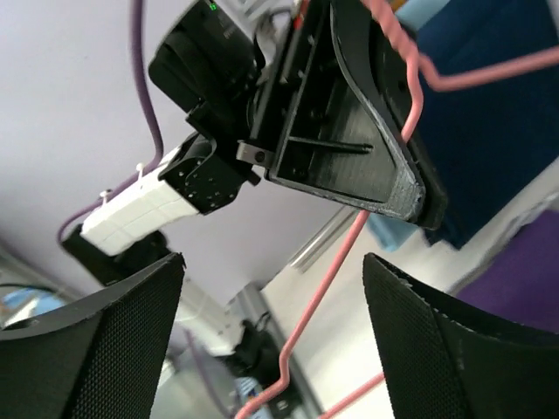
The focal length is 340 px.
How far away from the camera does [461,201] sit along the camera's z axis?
0.38m

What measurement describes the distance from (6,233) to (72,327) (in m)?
0.85

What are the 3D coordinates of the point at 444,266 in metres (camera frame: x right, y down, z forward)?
(0.282, 0.093, 0.583)

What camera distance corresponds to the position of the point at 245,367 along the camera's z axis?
62.1cm

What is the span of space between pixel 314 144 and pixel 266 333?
25.29 inches

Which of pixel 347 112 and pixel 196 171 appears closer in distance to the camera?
pixel 347 112

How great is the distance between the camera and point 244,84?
0.24 meters

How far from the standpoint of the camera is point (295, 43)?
0.567 feet

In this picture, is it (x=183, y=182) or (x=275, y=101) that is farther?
(x=183, y=182)

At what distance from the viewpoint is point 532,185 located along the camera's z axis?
1.874ft

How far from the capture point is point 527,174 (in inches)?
15.13

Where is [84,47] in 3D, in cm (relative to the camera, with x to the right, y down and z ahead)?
(-38.1, -32.2, 66.1)

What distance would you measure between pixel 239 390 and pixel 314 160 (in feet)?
2.21

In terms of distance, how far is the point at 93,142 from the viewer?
72.2cm

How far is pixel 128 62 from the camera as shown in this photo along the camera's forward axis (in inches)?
27.27

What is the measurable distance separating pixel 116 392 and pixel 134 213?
0.991 feet

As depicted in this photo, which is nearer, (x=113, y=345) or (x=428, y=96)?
(x=113, y=345)
